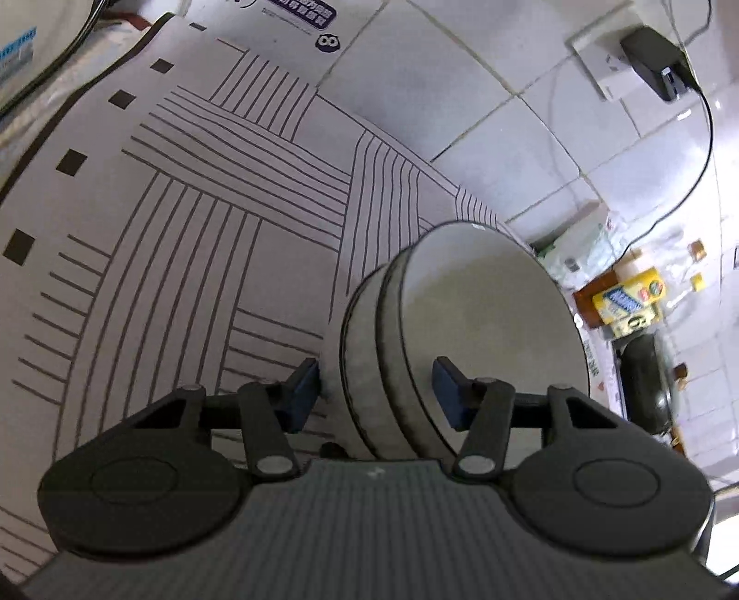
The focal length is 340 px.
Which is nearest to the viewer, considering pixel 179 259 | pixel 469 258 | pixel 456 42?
pixel 179 259

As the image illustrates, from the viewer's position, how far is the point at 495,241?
168 mm

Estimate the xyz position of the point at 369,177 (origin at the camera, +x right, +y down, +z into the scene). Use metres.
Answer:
(-0.003, -0.093, 0.268)

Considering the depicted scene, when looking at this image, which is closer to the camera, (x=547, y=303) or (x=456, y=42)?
(x=547, y=303)

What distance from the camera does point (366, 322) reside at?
0.12 meters

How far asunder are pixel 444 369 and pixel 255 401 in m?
0.06

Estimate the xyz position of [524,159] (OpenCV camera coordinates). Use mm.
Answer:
(166, -147, 334)

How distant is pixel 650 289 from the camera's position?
423 millimetres

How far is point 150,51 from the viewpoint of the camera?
16.4 centimetres

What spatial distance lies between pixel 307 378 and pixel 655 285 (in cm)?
56.2

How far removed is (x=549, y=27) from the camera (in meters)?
0.20

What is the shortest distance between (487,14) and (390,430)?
0.986 ft

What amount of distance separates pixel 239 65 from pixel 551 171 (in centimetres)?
34.1

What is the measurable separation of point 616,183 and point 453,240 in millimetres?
351

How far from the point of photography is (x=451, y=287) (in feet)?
0.59

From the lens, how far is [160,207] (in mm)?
143

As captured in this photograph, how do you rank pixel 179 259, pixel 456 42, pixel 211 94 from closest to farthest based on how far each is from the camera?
1. pixel 179 259
2. pixel 211 94
3. pixel 456 42

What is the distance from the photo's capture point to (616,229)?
0.38 metres

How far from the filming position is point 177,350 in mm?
128

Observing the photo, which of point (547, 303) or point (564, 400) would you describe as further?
point (547, 303)

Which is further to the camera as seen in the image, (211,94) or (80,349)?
(211,94)

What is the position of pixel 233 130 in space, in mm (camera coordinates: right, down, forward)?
(-91, -106, 194)

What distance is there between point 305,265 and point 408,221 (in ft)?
0.38
